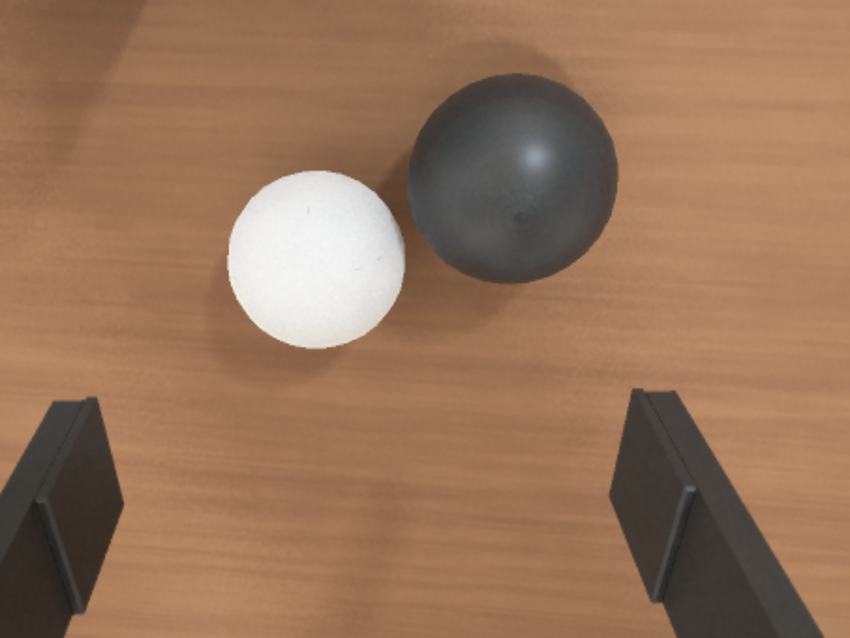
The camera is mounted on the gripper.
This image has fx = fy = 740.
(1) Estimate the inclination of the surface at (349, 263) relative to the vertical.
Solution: 54°
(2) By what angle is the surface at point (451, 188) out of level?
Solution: 37°
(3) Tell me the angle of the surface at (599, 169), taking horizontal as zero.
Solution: 52°
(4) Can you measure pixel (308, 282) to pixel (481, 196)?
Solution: 3.8 cm
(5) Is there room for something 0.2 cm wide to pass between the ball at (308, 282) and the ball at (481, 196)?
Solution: Yes
